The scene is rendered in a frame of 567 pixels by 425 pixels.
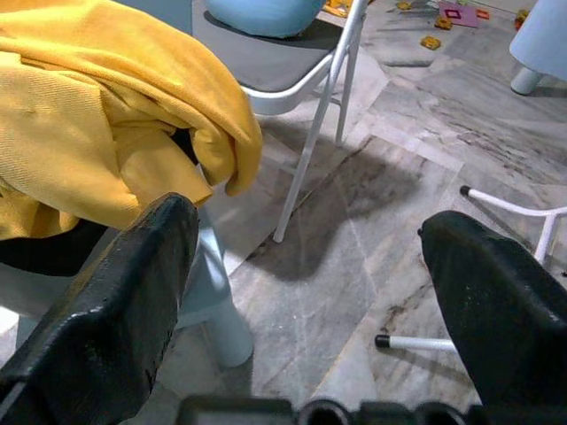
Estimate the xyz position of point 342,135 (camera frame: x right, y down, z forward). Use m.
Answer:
(0.196, -0.253, 1.179)

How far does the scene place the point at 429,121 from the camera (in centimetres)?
129.3

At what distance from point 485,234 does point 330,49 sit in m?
0.781

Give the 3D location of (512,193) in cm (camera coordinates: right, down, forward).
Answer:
(72.2, -6.0, 111.2)

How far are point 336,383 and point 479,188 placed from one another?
2.494ft

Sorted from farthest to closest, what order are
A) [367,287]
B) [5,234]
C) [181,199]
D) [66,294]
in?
[367,287], [5,234], [181,199], [66,294]

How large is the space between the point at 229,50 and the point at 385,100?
804 mm

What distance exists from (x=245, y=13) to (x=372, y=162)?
60.6cm

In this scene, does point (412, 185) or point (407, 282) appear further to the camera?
point (412, 185)

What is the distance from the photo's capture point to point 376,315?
858mm

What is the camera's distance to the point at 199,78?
0.881 feet

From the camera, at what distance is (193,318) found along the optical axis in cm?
55.1

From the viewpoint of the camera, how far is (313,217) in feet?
3.314

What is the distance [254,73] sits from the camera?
0.684 m

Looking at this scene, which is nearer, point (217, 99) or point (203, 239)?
point (217, 99)

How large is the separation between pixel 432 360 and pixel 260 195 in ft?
1.997

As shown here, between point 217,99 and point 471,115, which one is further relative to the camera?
point 471,115

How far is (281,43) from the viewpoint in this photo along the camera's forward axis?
0.764 metres

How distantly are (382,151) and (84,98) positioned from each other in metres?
1.070

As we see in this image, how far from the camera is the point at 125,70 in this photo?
0.801 feet

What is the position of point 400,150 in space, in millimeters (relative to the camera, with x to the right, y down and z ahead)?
(392, -209, 1194)

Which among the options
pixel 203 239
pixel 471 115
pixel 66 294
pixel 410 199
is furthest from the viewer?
pixel 471 115

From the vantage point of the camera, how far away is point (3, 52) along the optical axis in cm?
23.4
